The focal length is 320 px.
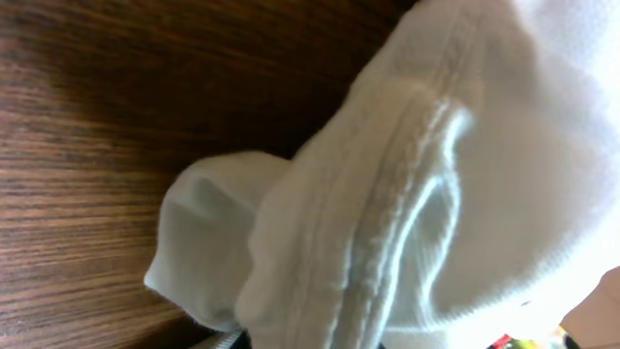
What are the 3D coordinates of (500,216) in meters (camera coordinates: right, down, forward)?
(0.049, 0.011, 0.080)

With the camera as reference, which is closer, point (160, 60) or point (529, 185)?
point (160, 60)

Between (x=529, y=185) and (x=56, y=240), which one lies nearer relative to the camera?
(x=56, y=240)

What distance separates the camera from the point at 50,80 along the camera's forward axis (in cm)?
4.1

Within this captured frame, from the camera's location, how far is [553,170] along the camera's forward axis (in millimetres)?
82

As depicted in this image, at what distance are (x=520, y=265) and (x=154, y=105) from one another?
91 mm

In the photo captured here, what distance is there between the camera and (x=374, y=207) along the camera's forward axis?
0.067 meters

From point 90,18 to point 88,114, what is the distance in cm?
1.3

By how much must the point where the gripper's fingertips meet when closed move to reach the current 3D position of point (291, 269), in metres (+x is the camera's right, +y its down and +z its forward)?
(-0.003, -0.013, -0.025)

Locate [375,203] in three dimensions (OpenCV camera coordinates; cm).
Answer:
(1.4, 0.6, 6.7)

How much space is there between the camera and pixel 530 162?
0.081 meters

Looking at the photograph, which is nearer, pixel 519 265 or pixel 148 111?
pixel 148 111

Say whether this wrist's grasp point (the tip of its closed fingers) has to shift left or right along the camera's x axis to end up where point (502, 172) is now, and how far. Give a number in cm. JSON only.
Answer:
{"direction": "right", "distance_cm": 5.0}

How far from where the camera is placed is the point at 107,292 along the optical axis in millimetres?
68

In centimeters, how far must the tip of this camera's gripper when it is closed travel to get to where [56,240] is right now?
6.4

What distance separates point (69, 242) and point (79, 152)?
19 millimetres

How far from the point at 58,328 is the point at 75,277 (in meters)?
0.016

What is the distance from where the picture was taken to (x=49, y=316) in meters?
0.063

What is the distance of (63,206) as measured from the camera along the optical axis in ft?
0.168

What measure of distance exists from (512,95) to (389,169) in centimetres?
4.1

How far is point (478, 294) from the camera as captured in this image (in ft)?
0.259

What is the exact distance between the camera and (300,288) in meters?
0.069

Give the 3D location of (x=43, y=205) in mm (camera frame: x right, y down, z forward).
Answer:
(-42, 5, 49)
